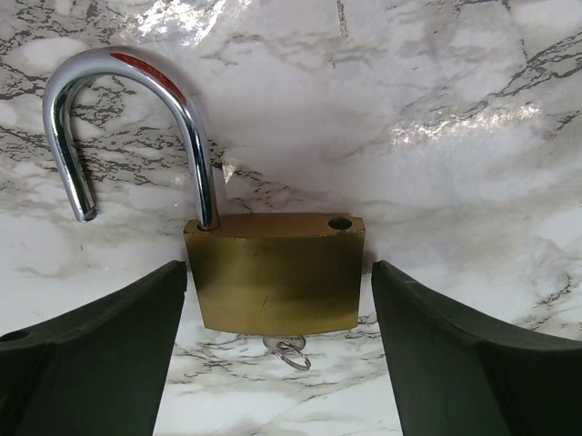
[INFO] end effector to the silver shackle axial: 2.6cm
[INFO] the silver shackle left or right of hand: left
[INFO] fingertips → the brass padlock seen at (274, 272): 1.6cm
